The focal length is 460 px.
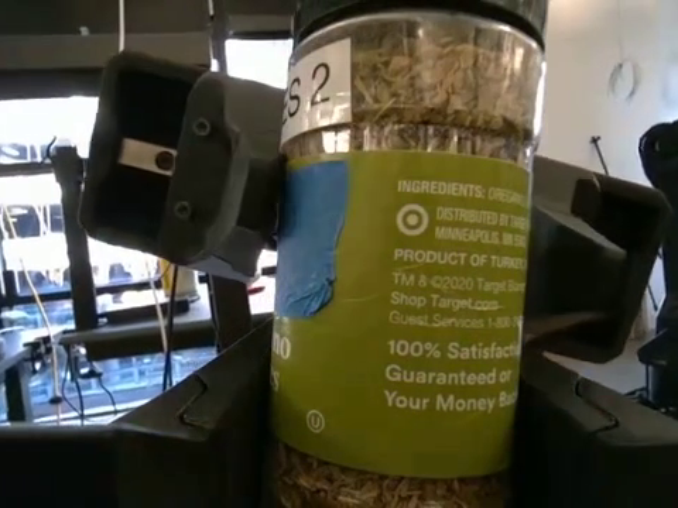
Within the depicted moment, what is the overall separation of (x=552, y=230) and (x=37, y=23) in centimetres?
351.1

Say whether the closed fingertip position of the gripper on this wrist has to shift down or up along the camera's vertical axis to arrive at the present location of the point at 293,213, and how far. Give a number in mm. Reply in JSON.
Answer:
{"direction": "up", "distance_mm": 27}

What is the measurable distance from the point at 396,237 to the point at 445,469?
0.112 ft

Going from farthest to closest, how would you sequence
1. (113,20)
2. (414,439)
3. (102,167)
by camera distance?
(113,20) > (102,167) > (414,439)

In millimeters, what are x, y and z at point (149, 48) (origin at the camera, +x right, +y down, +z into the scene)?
(-1239, -1340, 2938)

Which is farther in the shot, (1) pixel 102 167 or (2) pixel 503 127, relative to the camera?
(1) pixel 102 167

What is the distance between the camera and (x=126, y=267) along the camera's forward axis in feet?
9.504

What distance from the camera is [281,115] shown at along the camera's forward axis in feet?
0.427

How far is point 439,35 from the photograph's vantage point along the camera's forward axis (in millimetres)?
67

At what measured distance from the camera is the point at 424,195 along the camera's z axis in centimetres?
6.6

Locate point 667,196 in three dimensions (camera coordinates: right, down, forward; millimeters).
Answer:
(428, -75, 603)

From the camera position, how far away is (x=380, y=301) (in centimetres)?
6.7

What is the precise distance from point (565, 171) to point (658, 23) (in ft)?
11.757

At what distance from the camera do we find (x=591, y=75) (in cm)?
319.8

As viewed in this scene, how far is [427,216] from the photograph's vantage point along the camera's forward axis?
0.217 ft

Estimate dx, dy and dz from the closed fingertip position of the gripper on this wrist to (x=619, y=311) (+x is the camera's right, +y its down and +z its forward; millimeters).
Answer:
(86, -1, 43)

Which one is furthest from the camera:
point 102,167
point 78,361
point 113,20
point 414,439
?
point 113,20

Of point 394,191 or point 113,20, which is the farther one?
point 113,20

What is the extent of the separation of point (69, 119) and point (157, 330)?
2561 mm

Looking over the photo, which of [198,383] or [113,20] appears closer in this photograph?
[198,383]

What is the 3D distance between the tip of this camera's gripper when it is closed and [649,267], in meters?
0.112

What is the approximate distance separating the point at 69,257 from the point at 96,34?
97.93 inches

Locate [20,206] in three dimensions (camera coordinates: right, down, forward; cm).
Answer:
(-200.8, -29.9, 280.3)

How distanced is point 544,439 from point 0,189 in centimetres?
347.4

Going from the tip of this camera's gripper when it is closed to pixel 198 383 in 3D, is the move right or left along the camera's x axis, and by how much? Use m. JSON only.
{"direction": "left", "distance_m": 0.029}

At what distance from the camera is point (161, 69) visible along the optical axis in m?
0.142

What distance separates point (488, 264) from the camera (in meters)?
0.068
